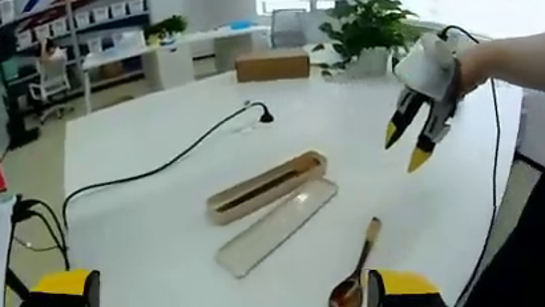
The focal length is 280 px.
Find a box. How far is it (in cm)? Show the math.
Position in the image: (273, 63)
Edge pixels: (235, 67), (308, 62)
Size in pixels = sqrt((308 - 235)**2 + (67 - 62)**2) = 73 px
Real size ~ 30.0 cm
Depth = focal length * real size / size in pixels = 280 * 30.0 / 73 = 115.1 cm
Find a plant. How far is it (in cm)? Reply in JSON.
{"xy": [374, 23], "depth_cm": 98.6}
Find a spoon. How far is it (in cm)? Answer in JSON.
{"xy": [347, 295], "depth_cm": 27.0}
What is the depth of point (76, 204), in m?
0.497
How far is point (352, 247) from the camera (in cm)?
35.5
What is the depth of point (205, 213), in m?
0.455
